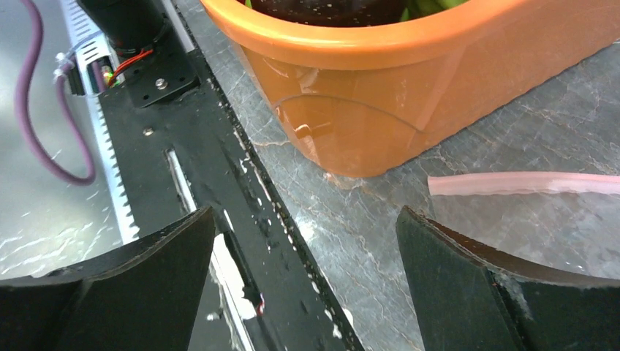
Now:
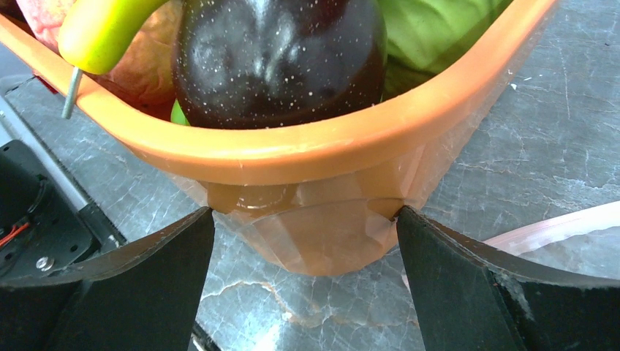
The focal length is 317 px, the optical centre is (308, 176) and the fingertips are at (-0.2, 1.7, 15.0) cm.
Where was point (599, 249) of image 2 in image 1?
[612, 210]
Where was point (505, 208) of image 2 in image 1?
[545, 154]
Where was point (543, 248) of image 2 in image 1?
[560, 193]
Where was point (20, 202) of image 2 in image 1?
[148, 31]
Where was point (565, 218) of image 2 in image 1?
[595, 176]
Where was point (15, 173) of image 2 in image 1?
[149, 6]
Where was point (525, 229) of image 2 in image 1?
[552, 174]
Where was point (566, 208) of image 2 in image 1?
[605, 172]
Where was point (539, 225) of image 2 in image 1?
[568, 175]
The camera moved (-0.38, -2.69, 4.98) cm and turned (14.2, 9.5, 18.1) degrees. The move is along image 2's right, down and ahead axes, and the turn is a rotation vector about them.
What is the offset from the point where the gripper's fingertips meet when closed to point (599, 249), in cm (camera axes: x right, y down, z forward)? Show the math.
In image 1: (612, 210)
Lens distortion: small
Without the rotation = (612, 210) rotated by (-14.2, -9.5, -18.1) degrees = (537, 202)
Disparity in x = 537 - 599 = -62 px
Pixels from centre = 537 - 308 = 229 px
Depth = (focal length · move right - pixels from centre · move ahead) / disparity = (317 · (-0.38) - 229 · 4.98) / (-62) = (-120.46 - 1140.42) / (-62) = -1260.88 / (-62) = 20.3 cm
Right of the camera ≈ 18.8 cm
Down from the camera ≈ 4.7 cm
Offset = (right, down, depth) - fingertips = (18.8, 4.7, 20.3) - (-0.2, 1.7, 15.0) = (19.0, 3.0, 5.3) cm
Would closing now pinch that exact spot? no
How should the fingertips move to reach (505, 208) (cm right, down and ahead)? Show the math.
In image 1: (545, 154)
Lens distortion: small
Without the rotation = (545, 154) rotated by (-14.2, -9.5, -18.1) degrees = (465, 173)
Disparity in x = 465 - 505 = -40 px
Pixels from centre = 465 - 308 = 157 px
Depth = (focal length · move right - pixels from centre · move ahead) / disparity = (317 · (-0.38) - 157 · 4.98) / (-40) = (-120.46 - 781.86) / (-40) = -902.32 / (-40) = 22.6 cm
Right of the camera ≈ 14.2 cm
Down from the camera ≈ 2.3 cm
Offset = (right, down, depth) - fingertips = (14.2, 2.3, 22.6) - (-0.2, 1.7, 15.0) = (14.4, 0.6, 7.6) cm
Would closing now pinch that exact spot? no
